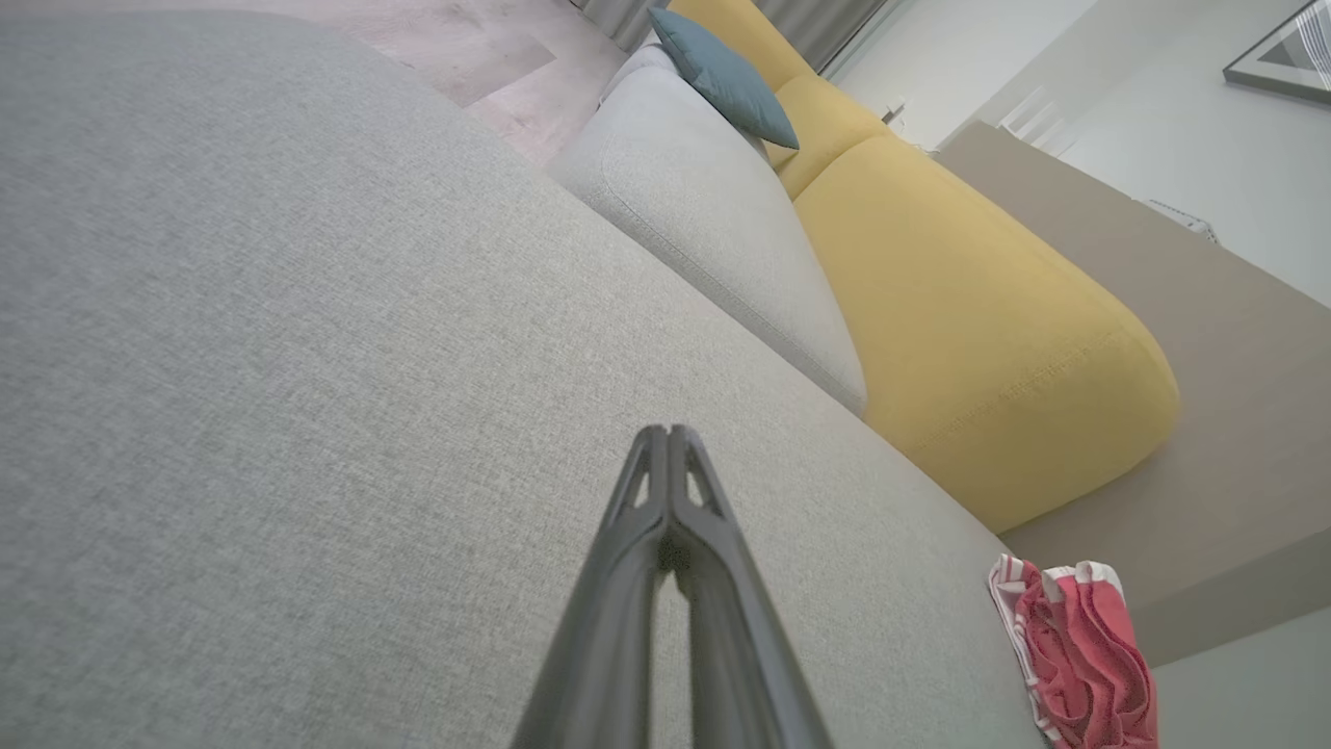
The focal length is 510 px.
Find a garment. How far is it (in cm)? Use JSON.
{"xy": [1082, 655], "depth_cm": 38.0}
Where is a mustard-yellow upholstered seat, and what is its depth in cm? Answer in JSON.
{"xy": [967, 334], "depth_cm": 77.9}
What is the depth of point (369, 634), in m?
0.143
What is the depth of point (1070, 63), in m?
1.516
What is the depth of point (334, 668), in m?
0.134
